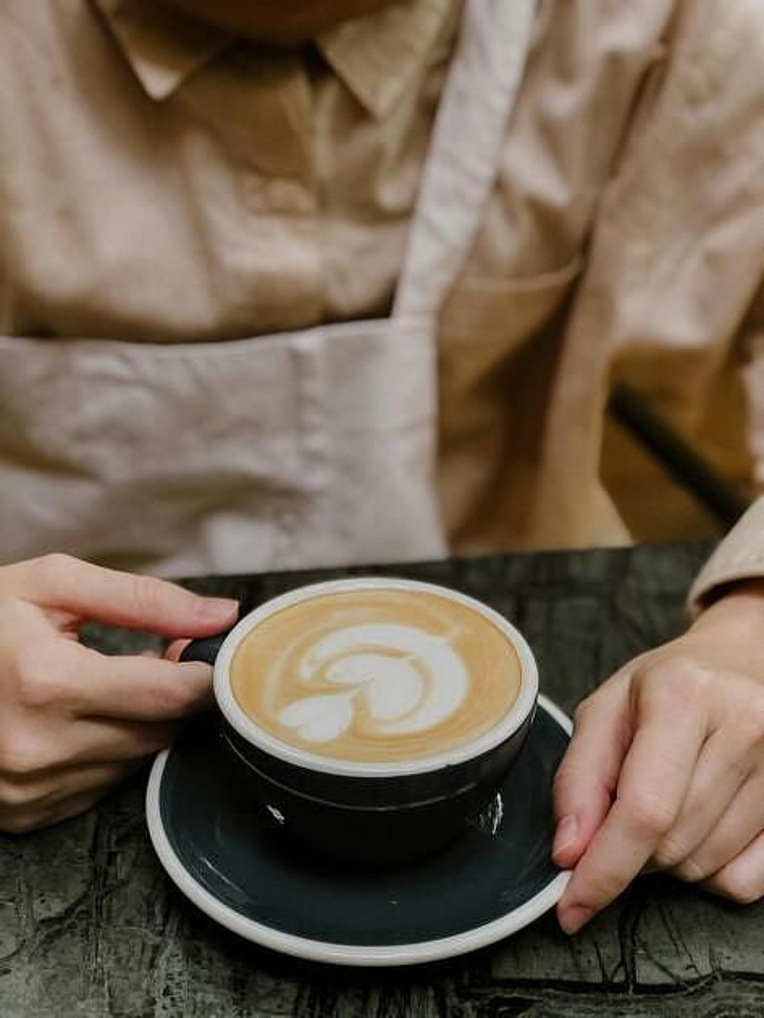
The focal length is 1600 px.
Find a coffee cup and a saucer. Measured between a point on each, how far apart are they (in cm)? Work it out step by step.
Coffee cup: pixel (373, 713), depth ≈ 54.5 cm
Saucer: pixel (356, 894), depth ≈ 53.3 cm
Difference in the image plane ≈ 5.9 cm
Depth difference = 54.5 - 53.3 = 1.2 cm
Distance = sqrt(difference in the image plane^2 + depth difference^2) = sqrt(5.9^2 + 1.2^2) = 6.0 cm
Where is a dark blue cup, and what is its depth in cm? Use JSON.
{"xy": [370, 787], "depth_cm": 51.0}
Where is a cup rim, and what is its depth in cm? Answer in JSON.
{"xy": [372, 768], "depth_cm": 50.9}
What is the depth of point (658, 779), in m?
0.549
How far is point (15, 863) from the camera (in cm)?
57.3
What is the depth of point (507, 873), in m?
0.543
